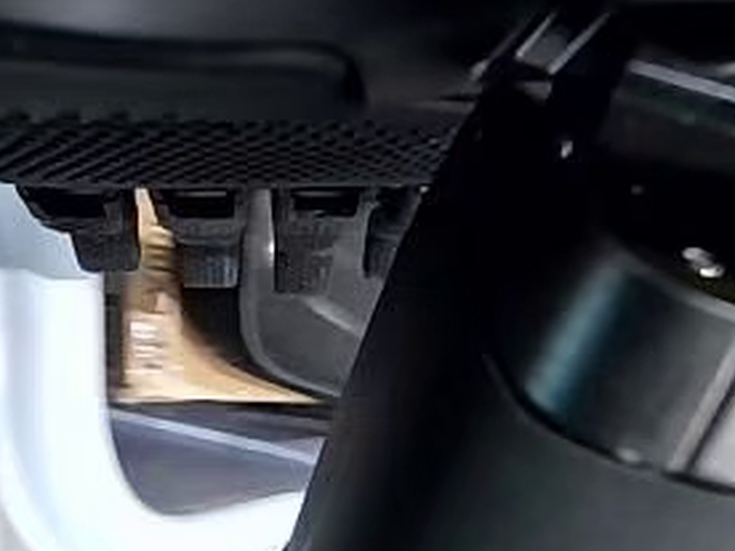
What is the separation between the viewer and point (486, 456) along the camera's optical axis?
0.061 metres

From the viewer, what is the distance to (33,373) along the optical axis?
233 mm

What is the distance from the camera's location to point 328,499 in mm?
72

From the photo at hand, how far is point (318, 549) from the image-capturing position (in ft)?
0.235

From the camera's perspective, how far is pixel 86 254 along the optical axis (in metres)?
0.140

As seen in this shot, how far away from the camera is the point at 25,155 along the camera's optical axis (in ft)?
0.285

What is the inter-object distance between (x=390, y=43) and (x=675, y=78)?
0.019 meters

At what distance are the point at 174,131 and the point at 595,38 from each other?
0.128 feet

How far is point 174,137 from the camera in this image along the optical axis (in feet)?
0.264

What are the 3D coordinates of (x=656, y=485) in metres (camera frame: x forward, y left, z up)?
(0.060, -0.020, -0.015)

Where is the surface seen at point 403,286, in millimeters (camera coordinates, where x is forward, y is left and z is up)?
(69, -3, -1)

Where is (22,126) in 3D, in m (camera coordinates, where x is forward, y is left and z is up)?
(0.081, 0.035, 0.015)

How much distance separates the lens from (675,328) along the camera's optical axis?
5.7 centimetres

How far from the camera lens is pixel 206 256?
6.69 inches
